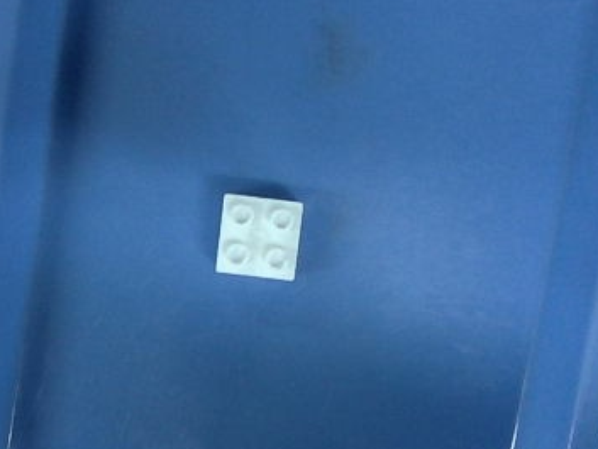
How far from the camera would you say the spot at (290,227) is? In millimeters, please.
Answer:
About 314 millimeters from the camera.
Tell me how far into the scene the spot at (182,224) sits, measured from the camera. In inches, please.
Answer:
13.0 inches.
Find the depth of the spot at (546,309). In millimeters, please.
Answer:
344 millimeters.
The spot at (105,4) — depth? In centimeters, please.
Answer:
Its depth is about 32.3 centimeters.
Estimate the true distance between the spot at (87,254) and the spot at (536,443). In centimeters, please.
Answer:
Close to 20.7 centimeters.
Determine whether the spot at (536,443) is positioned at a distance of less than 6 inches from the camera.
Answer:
No.
